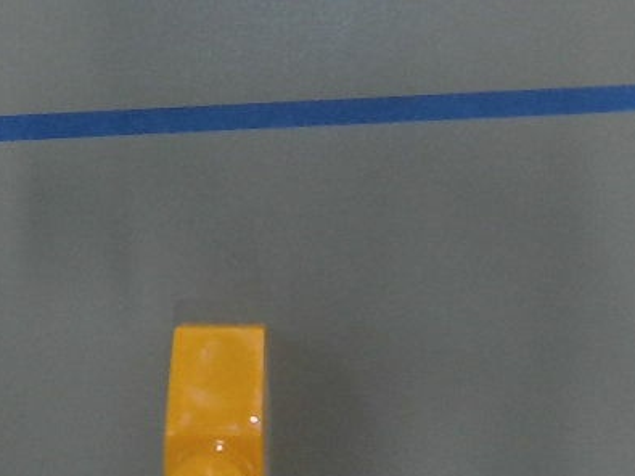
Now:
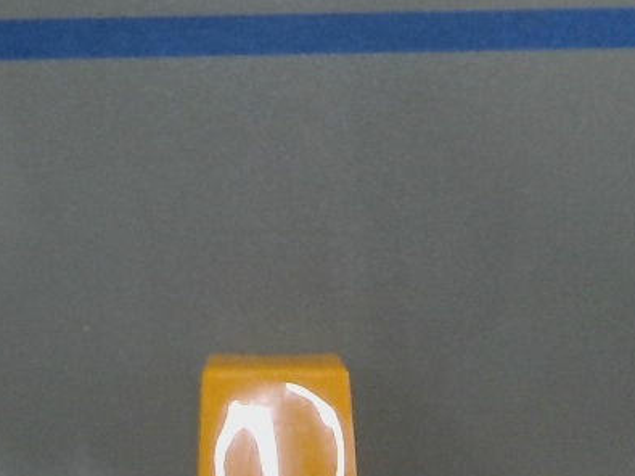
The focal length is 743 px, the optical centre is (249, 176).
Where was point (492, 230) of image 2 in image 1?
[378, 239]
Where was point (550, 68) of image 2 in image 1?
[414, 133]
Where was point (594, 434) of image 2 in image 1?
[447, 371]
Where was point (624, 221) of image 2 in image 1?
[464, 231]
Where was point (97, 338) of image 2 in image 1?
[126, 314]
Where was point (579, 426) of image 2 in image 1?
[437, 365]
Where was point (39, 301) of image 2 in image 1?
[89, 291]
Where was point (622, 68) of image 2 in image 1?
[461, 132]
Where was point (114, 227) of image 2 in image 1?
[136, 242]
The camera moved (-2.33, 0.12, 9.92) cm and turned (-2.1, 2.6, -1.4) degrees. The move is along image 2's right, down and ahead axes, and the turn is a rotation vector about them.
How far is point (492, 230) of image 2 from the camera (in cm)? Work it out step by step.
Match in image 1: (378, 239)
Lens distortion: small
With the camera's turn undone = (378, 239) rotated by (2.1, -2.6, 1.4) degrees = (342, 214)
Disparity in x = 342 - 492 = -150 px
Pixels from centre = 342 - 249 = 93 px
Depth = (focal length * move right - pixels from centre * move ahead) / disparity = (743 * (-2.33) - 93 * 9.92) / (-150) = (-1731.19 - 922.56) / (-150) = -2653.75 / (-150) = 17.7 cm
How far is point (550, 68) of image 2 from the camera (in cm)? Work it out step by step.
Match in image 1: (414, 133)
Lens distortion: small
With the camera's turn undone = (414, 133) rotated by (2.1, -2.6, 1.4) degrees = (381, 110)
Disparity in x = 381 - 550 = -169 px
Pixels from centre = 381 - 249 = 132 px
Depth = (focal length * move right - pixels from centre * move ahead) / disparity = (743 * (-2.33) - 132 * 9.92) / (-169) = (-1731.19 - 1309.44) / (-169) = -3040.63 / (-169) = 18.0 cm
